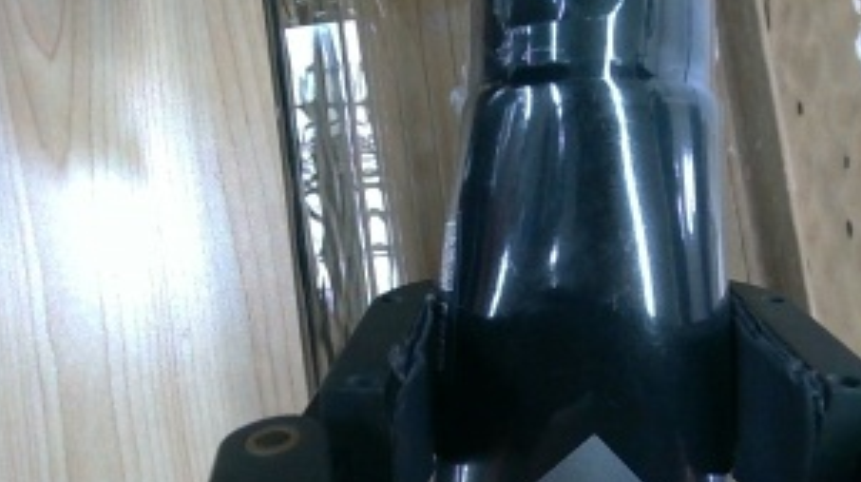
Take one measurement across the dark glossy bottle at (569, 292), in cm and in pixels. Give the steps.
Real size ≈ 4.1 cm
Opposite edges: (442, 294), (724, 291)
Apparent size = √((724 − 442)² + (294 − 291)²) = 282 px
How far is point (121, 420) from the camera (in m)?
0.207
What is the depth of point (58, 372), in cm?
20.7
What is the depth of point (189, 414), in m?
0.207
